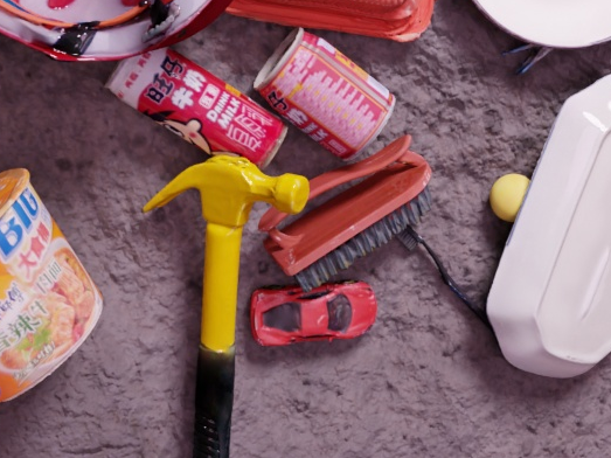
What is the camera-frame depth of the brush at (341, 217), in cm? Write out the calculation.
Edge pixels: (273, 259), (425, 159)
Real span across the view ~ 14.4 cm
Span in the image = sqrt((425 - 273)**2 + (259 - 159)**2) = 182 px
Focal length ~ 1070 px
Depth = focal length * real span / span in the image = 1070 * 14.4 / 182 = 84.7 cm
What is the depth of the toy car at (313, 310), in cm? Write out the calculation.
Edge pixels: (250, 317), (377, 309)
Real span across the view ~ 10.4 cm
Span in the image = sqrt((377 - 250)**2 + (317 - 309)**2) = 127 px
Depth = focal length * real span / span in the image = 1070 * 10.4 / 127 = 87.6 cm
